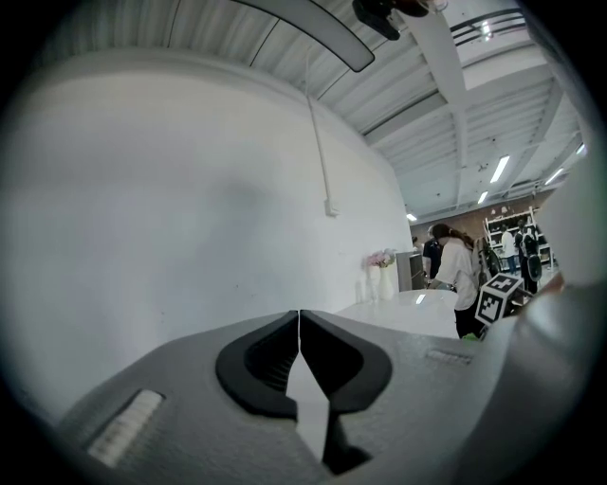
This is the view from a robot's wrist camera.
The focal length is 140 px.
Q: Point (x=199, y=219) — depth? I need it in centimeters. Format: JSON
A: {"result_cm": 42.3}
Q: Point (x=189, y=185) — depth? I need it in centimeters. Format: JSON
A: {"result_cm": 41.3}
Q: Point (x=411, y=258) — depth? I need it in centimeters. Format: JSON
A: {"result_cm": 133.9}
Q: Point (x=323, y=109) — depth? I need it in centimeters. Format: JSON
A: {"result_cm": 110.7}
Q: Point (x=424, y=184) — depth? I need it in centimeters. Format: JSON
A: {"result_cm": 272.4}
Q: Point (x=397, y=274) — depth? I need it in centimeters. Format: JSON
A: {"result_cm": 133.1}
